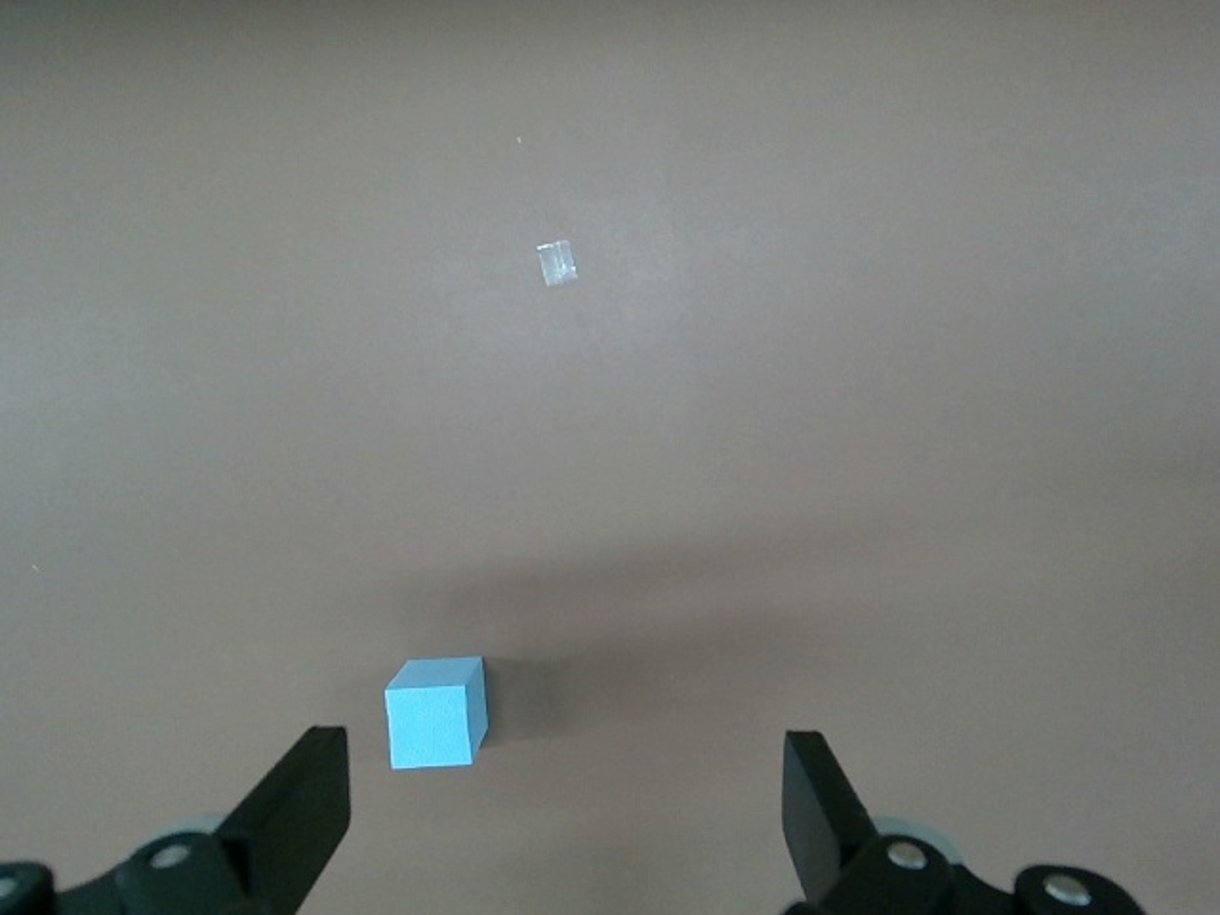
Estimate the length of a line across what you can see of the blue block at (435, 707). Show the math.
Actual size ≈ 7.6 cm
Edge pixels: (433, 661), (439, 765)
Size in the image = √((439 − 433)² + (765 − 661)²) = 104 px
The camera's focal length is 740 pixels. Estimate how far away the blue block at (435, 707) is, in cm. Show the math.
Distance from the camera = focal length × actual size / size in the image = 740 × 7.6 / 104 = 54.1 cm
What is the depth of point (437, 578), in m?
0.57
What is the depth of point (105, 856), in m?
0.60
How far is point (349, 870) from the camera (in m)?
0.60
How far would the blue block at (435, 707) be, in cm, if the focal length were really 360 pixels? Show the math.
Distance from the camera = focal length × actual size / size in the image = 360 × 7.6 / 104 = 26.3 cm
